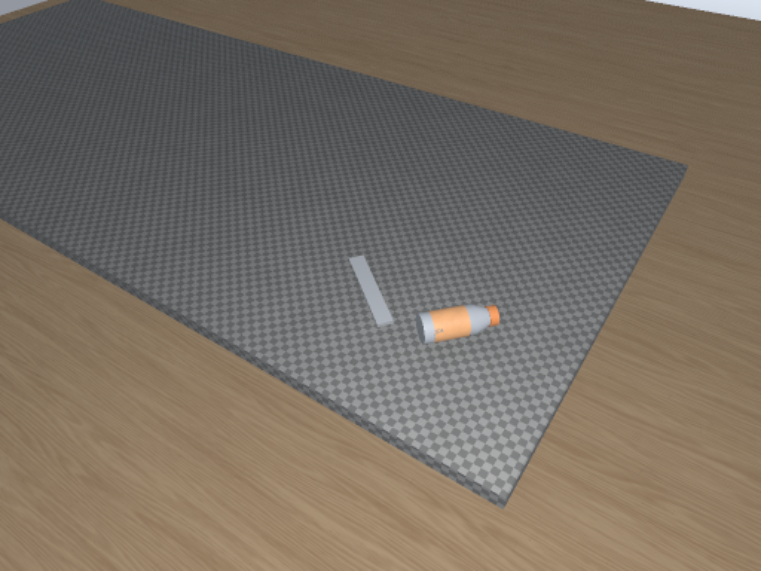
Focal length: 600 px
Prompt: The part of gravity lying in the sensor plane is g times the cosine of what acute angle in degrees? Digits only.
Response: 43

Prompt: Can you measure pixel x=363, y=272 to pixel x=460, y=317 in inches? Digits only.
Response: 7.8

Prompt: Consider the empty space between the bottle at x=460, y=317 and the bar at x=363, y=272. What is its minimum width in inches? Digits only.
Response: 1.4

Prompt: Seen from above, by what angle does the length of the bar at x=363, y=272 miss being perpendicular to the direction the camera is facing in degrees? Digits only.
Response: 72

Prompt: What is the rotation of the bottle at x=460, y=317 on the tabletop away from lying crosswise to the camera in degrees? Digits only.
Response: 13

